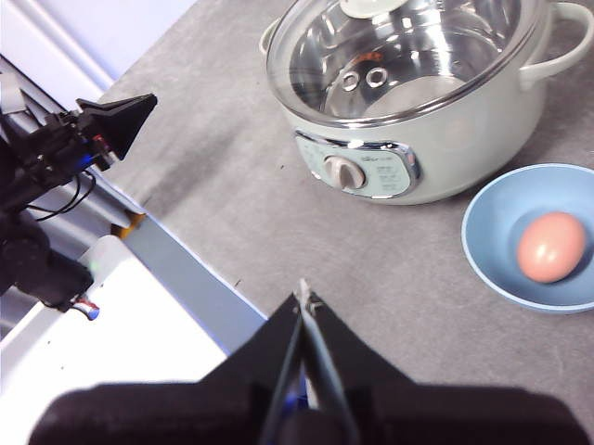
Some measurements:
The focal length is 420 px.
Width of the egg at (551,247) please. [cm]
That'd be about 5.8cm.

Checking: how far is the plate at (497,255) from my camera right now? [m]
Its depth is about 0.353m.

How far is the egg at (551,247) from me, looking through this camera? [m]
Close to 0.318m.

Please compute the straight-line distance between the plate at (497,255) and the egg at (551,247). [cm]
They're about 4.4cm apart.

